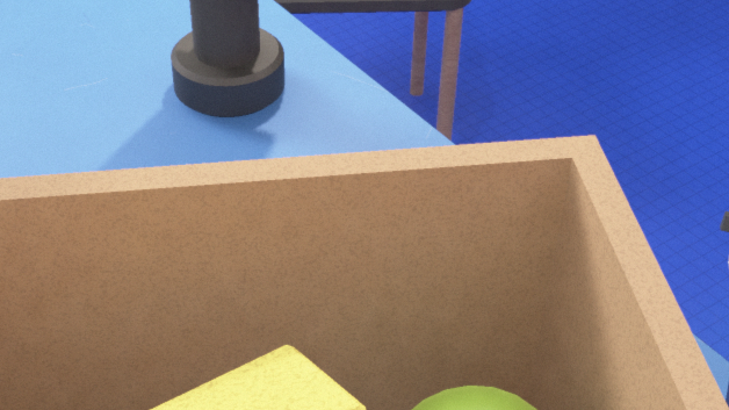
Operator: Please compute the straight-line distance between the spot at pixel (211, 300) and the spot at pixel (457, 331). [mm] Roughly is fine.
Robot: About 118 mm.
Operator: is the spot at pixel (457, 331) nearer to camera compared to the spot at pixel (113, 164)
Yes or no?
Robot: Yes.
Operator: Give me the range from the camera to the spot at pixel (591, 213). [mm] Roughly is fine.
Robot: About 459 mm.
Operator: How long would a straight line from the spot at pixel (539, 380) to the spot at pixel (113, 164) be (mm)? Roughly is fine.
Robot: About 391 mm.
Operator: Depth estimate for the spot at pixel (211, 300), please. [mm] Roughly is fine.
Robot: About 501 mm.
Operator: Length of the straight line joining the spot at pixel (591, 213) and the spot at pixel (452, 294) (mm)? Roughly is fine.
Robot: About 88 mm.
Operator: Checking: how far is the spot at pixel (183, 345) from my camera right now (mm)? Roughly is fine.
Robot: About 517 mm.
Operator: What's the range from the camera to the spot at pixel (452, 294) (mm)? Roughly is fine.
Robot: About 521 mm.
